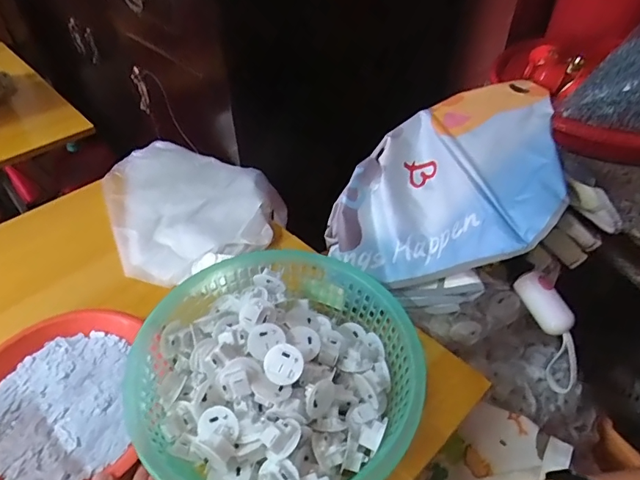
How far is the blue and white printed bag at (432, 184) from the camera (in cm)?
49.0
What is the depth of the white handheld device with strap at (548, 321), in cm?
45.3
